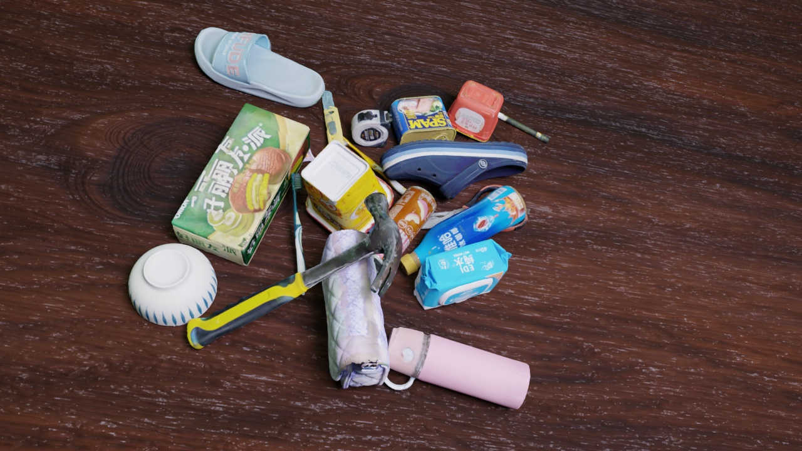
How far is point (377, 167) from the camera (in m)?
0.971
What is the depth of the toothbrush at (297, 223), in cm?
86.7
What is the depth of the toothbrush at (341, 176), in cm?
95.1
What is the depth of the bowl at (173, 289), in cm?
79.3
